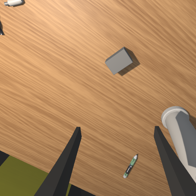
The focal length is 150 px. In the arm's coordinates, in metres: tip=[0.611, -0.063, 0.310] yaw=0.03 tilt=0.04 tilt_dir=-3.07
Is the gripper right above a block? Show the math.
Block: pixel (119, 61)
Spot straight below the gripper: (121, 64)
Gap right in the picture ≈ -0.006 m
Gap up in the picture ≈ 0.008 m
Picture right, in the arm's axes = (cos(yaw), sin(yaw)) = (cos(0.03), sin(0.03)) = (1.000, 0.030)
Picture up, in the arm's axes = (-sin(yaw), cos(yaw)) = (-0.030, 1.000)
Move = gap right × picture right + gap up × picture up = -0.006 × (1.000, 0.030) + 0.008 × (-0.030, 1.000) = (-0.006, 0.008) m
Target = tip + move = (0.611, -0.063) + (-0.006, 0.008) = (0.605, -0.055) m
Distance to move = √((-0.006)² + 0.008²) = 0.010 m
Lined up (within 0.02 m)? 0.010 < 0.02, so yes
